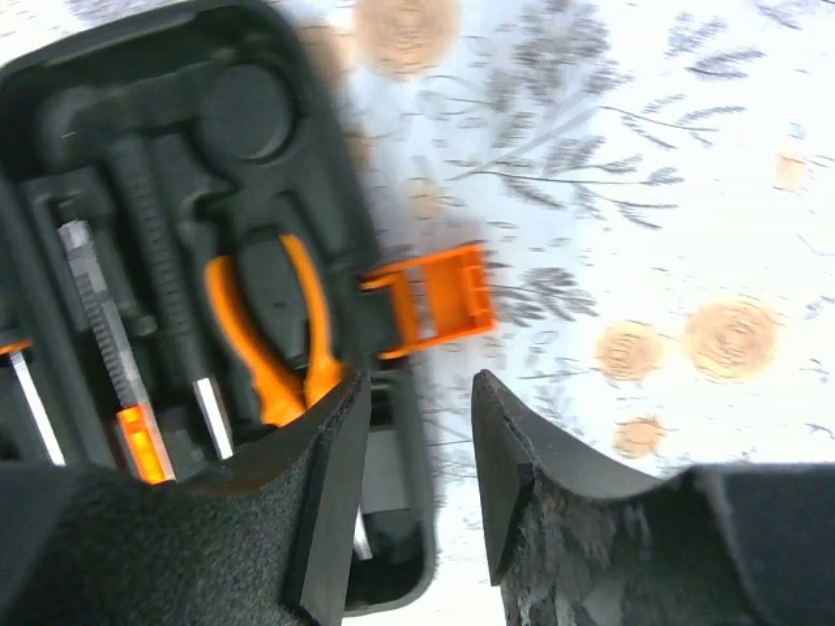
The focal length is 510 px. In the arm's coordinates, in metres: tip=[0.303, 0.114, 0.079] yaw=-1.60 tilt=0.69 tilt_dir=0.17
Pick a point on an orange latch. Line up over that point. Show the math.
Orange latch: pixel (459, 307)
Going straight down, the gripper lands at: (445, 334)
Gap right in the picture ≈ 0.006 m
Gap up in the picture ≈ 0.010 m
Picture right, in the arm's axes = (cos(yaw), sin(yaw)) = (cos(-1.60), sin(-1.60)) = (-0.029, -1.000)
Picture up, in the arm's axes = (-sin(yaw), cos(yaw)) = (1.000, -0.029)
Move = gap right × picture right + gap up × picture up = 0.006 × (-0.029, -1.000) + 0.010 × (1.000, -0.029) = (0.010, -0.006) m
Target = tip + move = (0.303, 0.114) + (0.010, -0.006) = (0.313, 0.108) m
Length of the move = √(0.010² + (-0.006)²) = 0.012 m
Lined up already (within 0.02 m)? 0.012 < 0.02, so yes
